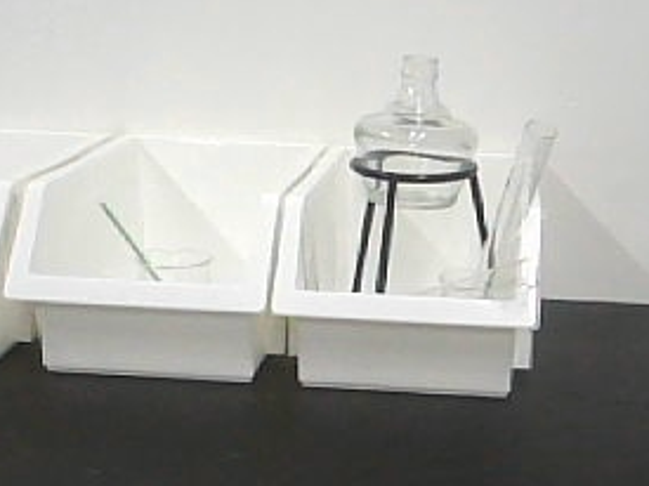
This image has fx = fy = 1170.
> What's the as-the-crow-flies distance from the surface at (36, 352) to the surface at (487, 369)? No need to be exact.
30 cm
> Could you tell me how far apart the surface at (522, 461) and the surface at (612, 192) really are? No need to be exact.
36 cm
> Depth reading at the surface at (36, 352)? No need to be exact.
80 cm
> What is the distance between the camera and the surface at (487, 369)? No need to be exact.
73 cm
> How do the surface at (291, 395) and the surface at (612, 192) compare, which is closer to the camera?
The surface at (291, 395)
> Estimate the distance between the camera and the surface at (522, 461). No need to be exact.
64 cm
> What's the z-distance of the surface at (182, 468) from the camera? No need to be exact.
63 cm
